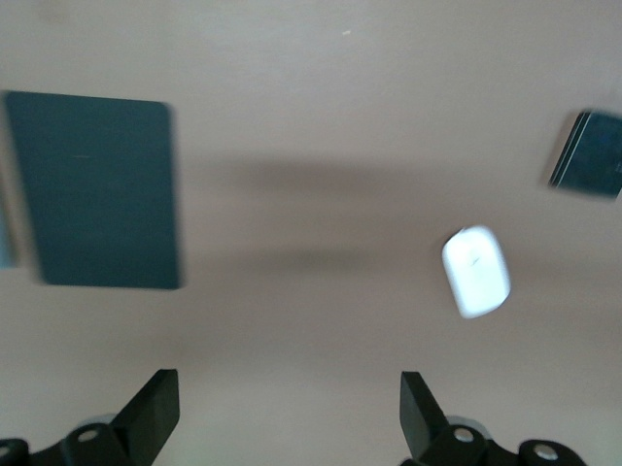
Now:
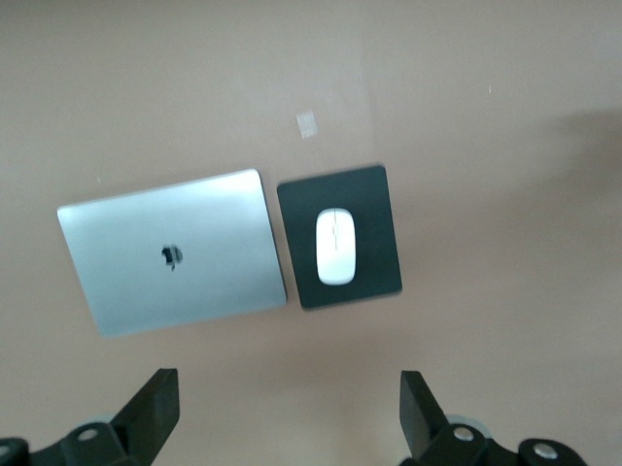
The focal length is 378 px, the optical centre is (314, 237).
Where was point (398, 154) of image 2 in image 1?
[197, 97]
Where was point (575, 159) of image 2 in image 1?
[445, 167]
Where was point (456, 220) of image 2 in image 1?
[269, 211]
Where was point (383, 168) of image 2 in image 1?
[170, 109]
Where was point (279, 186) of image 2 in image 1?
[9, 96]
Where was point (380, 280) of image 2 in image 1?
[155, 265]
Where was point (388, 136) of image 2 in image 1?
[184, 64]
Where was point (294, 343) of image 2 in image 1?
[31, 321]
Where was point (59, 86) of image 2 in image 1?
out of view
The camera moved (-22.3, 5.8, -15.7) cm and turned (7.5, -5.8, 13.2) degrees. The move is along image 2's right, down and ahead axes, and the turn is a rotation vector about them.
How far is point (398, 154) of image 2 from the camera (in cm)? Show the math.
In image 1: (197, 97)
Lens distortion: small
With the camera's turn undone = (197, 97) rotated by (-7.5, 5.8, -13.2) degrees = (219, 178)
Disparity in x = 219 - 398 = -179 px
Pixels from centre = 219 - 314 = -95 px
Depth = (focal length × move right - pixels from centre × move ahead) / disparity = (378 × (-22.3) - (-95) × (-15.7)) / (-179) = (-8429.4 - 1491.5) / (-179) = -9920.9 / (-179) = 55.4 cm
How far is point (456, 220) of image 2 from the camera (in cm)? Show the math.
In image 1: (269, 211)
Lens distortion: small
With the camera's turn undone = (269, 211) rotated by (-7.5, 5.8, -13.2) degrees = (308, 267)
Disparity in x = 308 - 456 = -148 px
Pixels from centre = 308 - 314 = -6 px
Depth = (focal length × move right - pixels from centre × move ahead) / disparity = (378 × (-22.3) - (-6) × (-15.7)) / (-148) = (-8429.4 - 94.2) / (-148) = -8523.6 / (-148) = 57.6 cm
